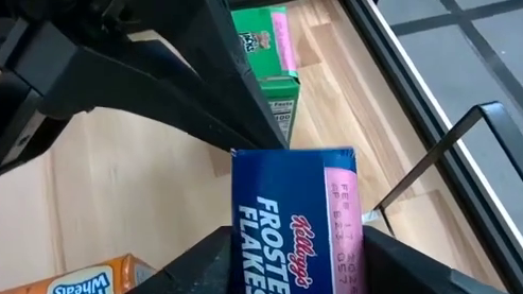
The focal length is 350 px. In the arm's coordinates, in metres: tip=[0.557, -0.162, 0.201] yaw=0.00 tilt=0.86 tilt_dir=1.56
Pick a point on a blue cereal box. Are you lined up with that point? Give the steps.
Blue cereal box: pixel (298, 266)
Spot straight below the gripper: (303, 244)
Error right in the image ≈ -0.003 m
Error up in the image ≈ -0.011 m
Image right, in the arm's axes = (cos(yaw), sin(yaw)) = (cos(0.00), sin(0.00)) = (1.000, 0.000)
Image up, in the arm's axes = (-sin(yaw), cos(yaw)) = (0.000, 1.000)
Move = error right * image right + error up * image up = -0.003 * (1.000, 0.000) + (-0.011) * (0.000, 1.000) = (-0.003, -0.011) m
Goal = tip + move = (0.557, -0.162) + (-0.003, -0.011) = (0.554, -0.173) m
Length of the move = sqrt((-0.003)^2 + (-0.011)^2) = 0.011 m
Lined up (within 0.02 m)? 0.011 < 0.02, so yes
